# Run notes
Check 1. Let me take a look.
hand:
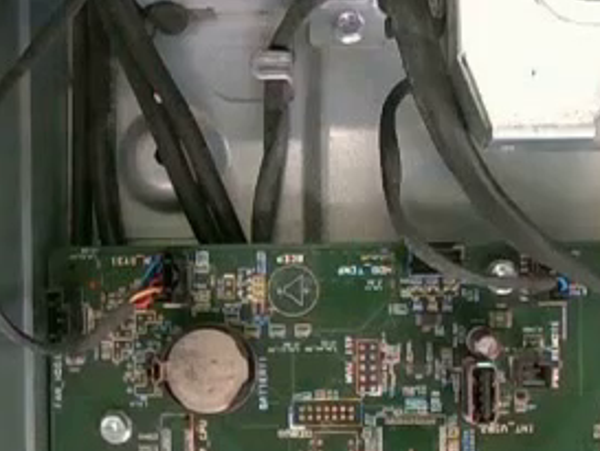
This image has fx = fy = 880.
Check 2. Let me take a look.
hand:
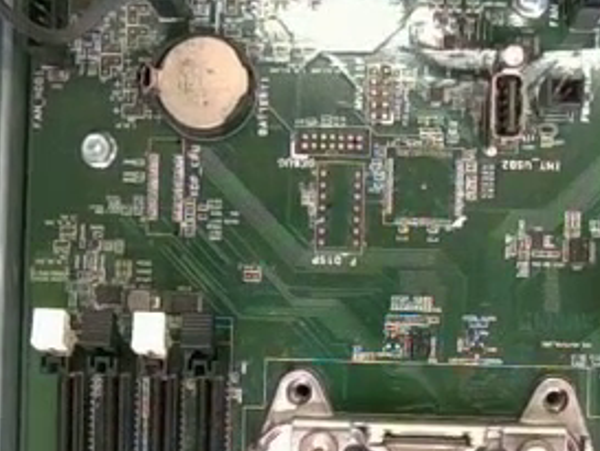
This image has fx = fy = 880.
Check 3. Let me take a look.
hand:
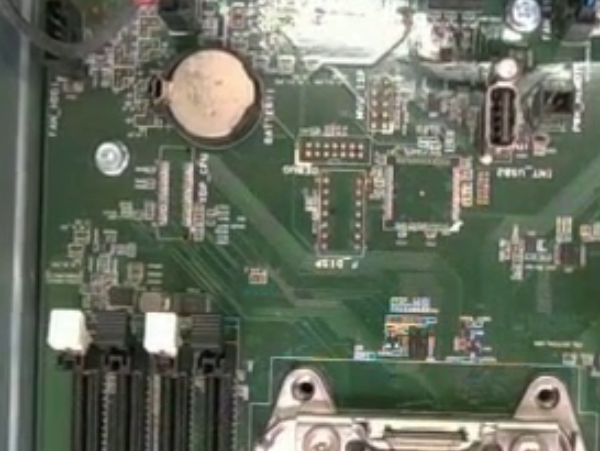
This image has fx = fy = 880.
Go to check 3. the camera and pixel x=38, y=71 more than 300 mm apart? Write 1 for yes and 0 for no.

0

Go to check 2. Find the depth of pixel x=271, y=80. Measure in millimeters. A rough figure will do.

~199 mm

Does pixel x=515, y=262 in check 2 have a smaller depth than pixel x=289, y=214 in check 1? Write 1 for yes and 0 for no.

1

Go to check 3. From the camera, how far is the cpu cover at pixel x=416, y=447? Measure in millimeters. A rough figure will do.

~189 mm

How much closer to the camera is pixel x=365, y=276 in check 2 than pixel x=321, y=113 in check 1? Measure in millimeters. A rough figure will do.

39 mm

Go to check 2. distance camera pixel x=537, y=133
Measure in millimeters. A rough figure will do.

~191 mm

